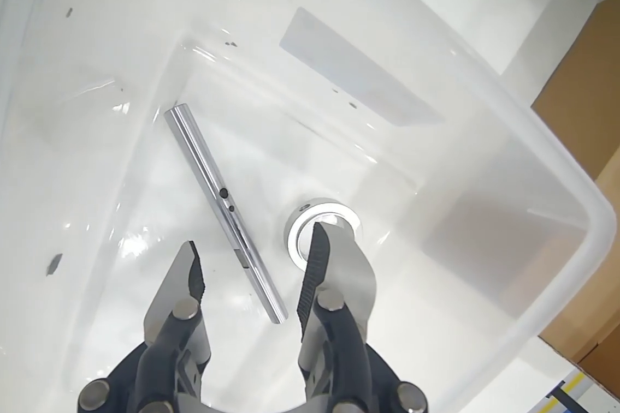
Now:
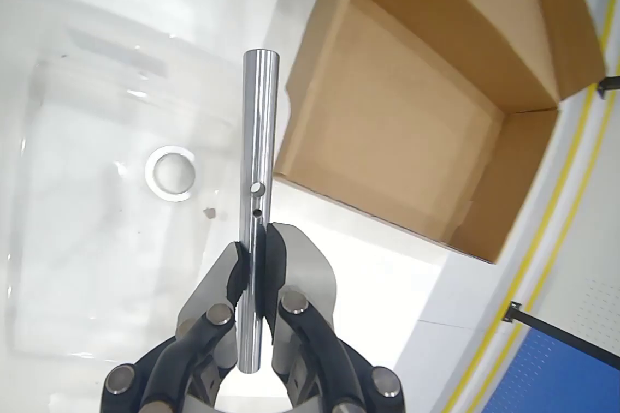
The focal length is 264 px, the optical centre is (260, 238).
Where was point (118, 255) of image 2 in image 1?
[219, 317]
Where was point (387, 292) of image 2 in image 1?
[496, 404]
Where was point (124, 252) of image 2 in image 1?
[227, 315]
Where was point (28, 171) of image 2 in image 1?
[136, 195]
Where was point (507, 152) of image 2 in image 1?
out of view
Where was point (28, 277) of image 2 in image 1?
[107, 322]
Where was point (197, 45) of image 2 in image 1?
[410, 64]
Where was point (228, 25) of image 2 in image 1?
[459, 45]
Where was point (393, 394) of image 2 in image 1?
on the gripper
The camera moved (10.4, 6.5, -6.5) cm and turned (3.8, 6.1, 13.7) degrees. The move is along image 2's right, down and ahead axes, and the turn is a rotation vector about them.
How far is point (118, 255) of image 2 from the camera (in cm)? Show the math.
Match in image 1: (219, 317)
Lens distortion: small
Corrected for the turn = (219, 317) rotated by (-3.8, -6.1, -13.7) degrees = (212, 349)
Parallax in x = 212 - 118 = 94 px
Pixels from centre = 212 - 260 = -48 px
Depth = (focal length × move right - pixels from centre × move ahead) / parallax = (264 × 10.4 - (-48) × (-6.5)) / 94 = (2745.6 - 312) / 94 = 2433.6 / 94 = 25.9 cm
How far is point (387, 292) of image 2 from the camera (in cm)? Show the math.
Match in image 1: (496, 404)
Lens distortion: too large to triangulate
Depth ≈ 37.0 cm
